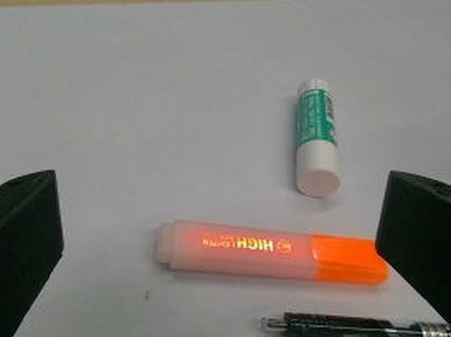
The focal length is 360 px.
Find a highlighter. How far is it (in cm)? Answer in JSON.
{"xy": [200, 246], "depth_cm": 17.7}
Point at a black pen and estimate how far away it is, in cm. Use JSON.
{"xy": [319, 331], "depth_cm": 16.6}
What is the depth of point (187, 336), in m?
0.163
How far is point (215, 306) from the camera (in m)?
0.174
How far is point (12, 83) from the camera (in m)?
0.250
